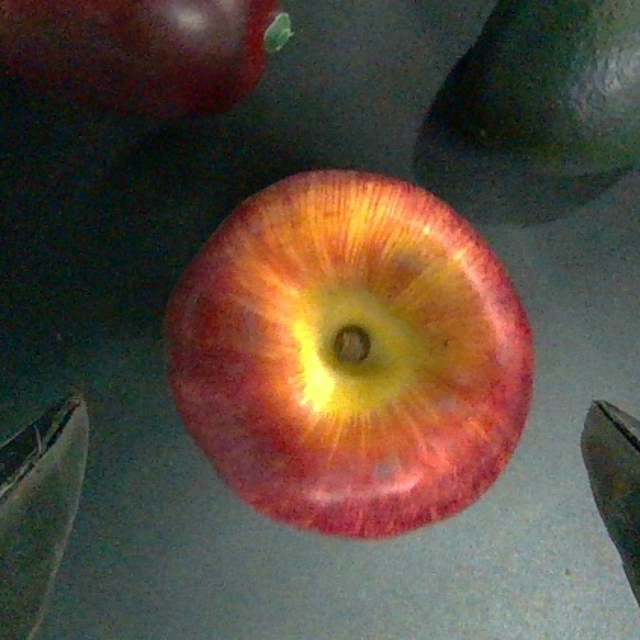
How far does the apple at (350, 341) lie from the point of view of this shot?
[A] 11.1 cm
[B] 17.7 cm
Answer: A
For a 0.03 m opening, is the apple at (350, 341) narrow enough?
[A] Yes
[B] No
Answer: B
